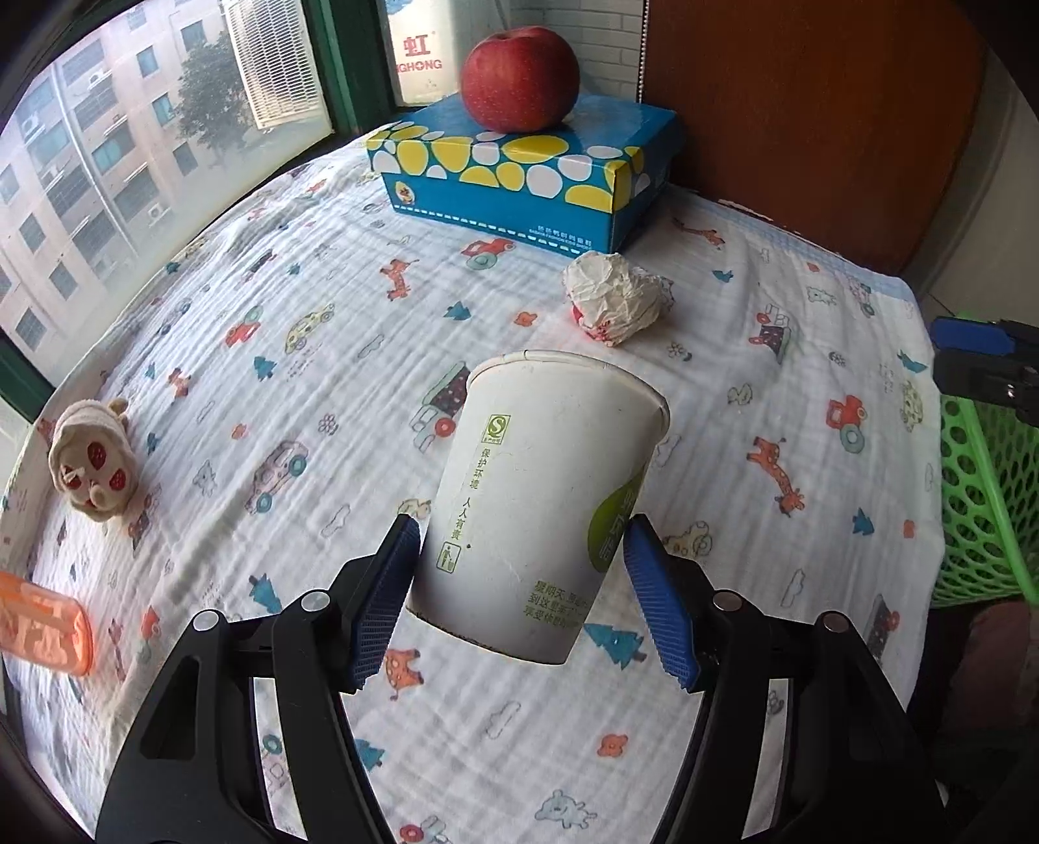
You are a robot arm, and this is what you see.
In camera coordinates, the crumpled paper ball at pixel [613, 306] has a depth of 21 centimeters.
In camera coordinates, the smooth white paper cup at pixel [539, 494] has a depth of 10 centimeters.
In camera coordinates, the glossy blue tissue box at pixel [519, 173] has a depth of 23 centimeters.
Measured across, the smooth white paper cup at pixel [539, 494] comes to 5 centimeters.
